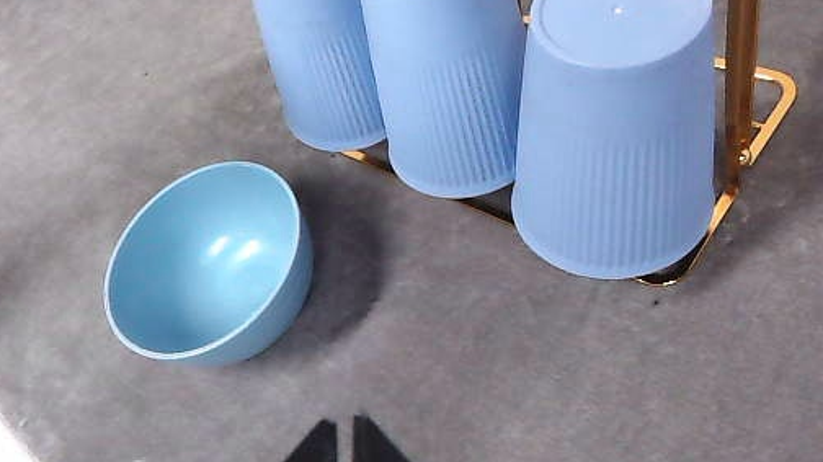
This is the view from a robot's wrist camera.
Would the bowl at [206, 281] be to the left of the fingers in this picture?
yes
To get to the bowl at [206, 281], must the cup move right or left in the picture?
left
Is the cup down or up from the bowl at [206, 281], going by the image?
up
Does moving the cup to where the bowl at [206, 281] is mean moving it farther from the camera or closer to the camera?
farther
